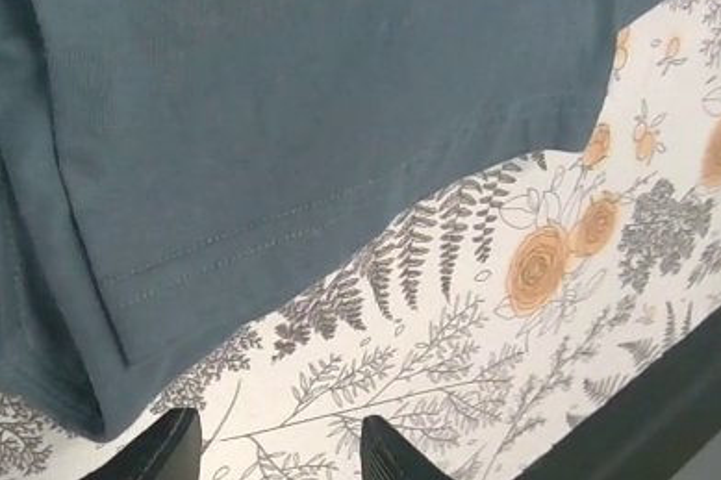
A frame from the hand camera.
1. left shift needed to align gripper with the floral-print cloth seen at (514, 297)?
nope
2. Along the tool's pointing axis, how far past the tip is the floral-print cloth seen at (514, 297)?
13.3 cm
